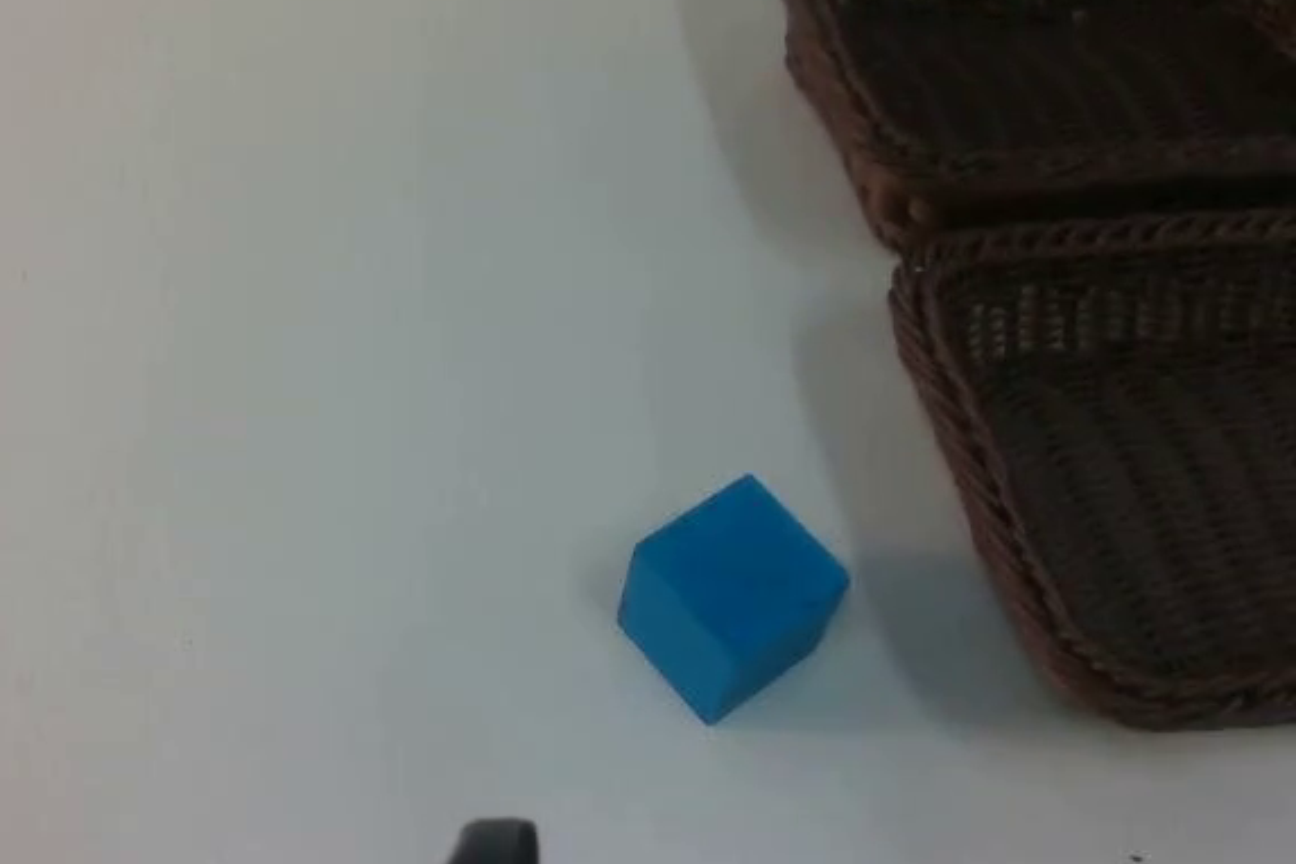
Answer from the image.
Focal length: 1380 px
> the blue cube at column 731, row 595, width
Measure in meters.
0.067 m
